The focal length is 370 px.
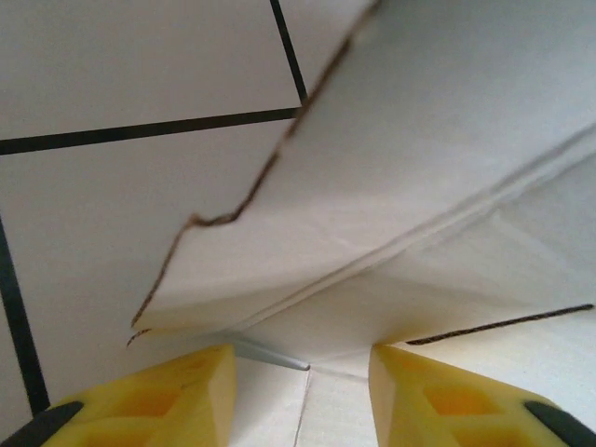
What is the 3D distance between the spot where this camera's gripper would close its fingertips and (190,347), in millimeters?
34

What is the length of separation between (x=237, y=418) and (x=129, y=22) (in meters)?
0.124

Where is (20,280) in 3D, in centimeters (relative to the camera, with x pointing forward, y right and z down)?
(9.1, -6.9, 1.4)

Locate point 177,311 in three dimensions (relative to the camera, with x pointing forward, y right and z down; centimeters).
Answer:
(10.5, -3.4, 2.5)

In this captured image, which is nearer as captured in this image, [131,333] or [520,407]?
[520,407]

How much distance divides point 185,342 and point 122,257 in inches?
1.17

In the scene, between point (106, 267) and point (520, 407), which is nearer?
point (520, 407)

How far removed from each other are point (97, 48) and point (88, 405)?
97 mm

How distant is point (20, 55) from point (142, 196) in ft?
0.160

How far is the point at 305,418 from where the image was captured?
117 millimetres

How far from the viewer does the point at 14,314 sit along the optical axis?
0.089 m

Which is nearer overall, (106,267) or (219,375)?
(219,375)

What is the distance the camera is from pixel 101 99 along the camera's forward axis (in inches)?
4.17

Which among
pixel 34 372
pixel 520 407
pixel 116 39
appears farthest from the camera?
pixel 116 39

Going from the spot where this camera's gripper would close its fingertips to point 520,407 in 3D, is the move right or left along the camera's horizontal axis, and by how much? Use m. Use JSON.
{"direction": "right", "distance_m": 0.036}

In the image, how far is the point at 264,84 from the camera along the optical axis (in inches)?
5.11

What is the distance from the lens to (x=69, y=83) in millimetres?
103

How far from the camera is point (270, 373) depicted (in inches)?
4.47

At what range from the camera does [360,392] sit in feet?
0.413

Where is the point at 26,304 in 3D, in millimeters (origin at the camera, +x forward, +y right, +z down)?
(91, -67, 20)

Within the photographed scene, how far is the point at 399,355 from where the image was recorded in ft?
0.269

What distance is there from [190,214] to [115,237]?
2.2 centimetres

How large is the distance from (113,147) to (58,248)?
31 mm

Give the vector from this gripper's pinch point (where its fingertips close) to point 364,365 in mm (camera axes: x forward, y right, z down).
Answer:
(31, 22, 13)

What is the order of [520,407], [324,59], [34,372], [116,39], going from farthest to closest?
[324,59] > [116,39] > [34,372] > [520,407]

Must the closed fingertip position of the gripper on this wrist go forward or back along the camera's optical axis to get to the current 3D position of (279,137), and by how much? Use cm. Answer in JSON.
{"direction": "forward", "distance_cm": 3.5}

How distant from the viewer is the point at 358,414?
0.124 meters
